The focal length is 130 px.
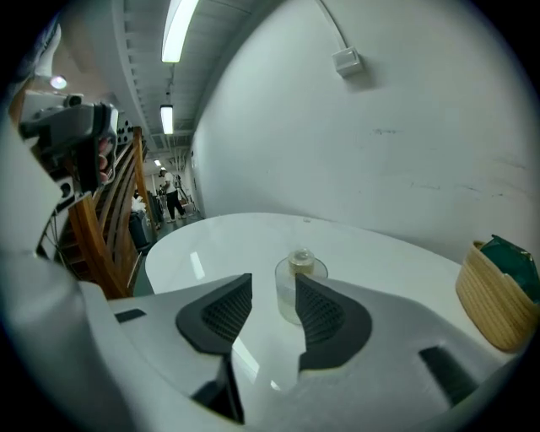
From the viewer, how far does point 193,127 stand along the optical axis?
8.727ft

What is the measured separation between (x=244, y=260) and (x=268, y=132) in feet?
2.222

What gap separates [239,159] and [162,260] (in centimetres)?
91.4

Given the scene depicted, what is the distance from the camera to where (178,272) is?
260 millimetres

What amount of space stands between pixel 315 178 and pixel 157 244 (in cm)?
69.7

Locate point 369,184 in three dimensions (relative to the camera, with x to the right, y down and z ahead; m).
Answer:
(0.320, -0.090, 0.349)

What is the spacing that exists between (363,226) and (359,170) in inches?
7.73

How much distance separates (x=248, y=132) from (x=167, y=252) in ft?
2.845

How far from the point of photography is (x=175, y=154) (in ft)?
12.907

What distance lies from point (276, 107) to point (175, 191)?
128.54 inches

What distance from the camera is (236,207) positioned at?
1.236 metres

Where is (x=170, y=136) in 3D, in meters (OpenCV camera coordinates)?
(-2.761, -2.083, 2.645)

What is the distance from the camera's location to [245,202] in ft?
3.507

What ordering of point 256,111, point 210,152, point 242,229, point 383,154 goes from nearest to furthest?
point 383,154, point 242,229, point 256,111, point 210,152

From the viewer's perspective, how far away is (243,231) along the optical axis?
1.576ft

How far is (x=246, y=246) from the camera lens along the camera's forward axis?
0.370 m

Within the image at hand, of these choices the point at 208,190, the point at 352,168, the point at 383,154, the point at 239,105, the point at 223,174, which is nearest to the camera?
the point at 383,154

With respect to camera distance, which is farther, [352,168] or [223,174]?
[223,174]

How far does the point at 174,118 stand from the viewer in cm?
229.6

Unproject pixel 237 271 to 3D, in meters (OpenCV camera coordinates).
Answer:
(-0.075, 0.135, 0.270)

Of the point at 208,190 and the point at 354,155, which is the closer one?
the point at 354,155

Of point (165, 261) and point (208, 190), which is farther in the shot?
point (208, 190)

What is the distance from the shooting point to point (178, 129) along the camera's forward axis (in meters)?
2.610
